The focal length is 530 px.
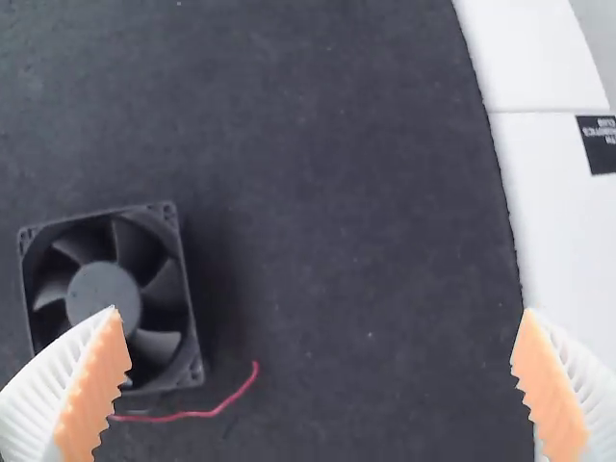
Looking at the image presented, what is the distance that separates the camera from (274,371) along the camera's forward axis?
0.276m

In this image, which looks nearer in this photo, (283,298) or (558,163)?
(283,298)

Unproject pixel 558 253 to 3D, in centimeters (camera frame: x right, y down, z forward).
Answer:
(16.0, 0.7, 31.5)

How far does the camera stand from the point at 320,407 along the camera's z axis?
0.276 m

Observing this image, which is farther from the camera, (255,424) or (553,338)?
(255,424)

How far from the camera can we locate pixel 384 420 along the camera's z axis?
0.279m

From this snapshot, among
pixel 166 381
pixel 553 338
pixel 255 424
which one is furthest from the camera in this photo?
pixel 255 424

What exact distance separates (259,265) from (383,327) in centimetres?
7.6

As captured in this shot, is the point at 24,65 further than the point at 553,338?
Yes

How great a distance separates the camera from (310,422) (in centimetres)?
27.4

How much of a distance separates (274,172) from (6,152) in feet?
0.575

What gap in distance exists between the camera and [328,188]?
0.296m

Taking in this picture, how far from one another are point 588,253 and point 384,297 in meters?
0.153

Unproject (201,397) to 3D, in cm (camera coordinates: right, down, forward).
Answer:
(-6.1, 8.4, 27.0)

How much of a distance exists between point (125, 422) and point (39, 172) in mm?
155

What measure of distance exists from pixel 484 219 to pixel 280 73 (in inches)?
5.93

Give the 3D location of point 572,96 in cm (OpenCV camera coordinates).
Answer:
(19.5, -11.1, 34.5)

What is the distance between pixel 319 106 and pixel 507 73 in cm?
14.6

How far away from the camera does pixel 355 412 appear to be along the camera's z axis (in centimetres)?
27.8

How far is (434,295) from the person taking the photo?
29.3 cm

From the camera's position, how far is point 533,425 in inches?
11.33

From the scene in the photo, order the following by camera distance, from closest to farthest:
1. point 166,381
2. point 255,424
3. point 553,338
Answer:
point 553,338, point 166,381, point 255,424

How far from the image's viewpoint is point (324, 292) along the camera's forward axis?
286 millimetres
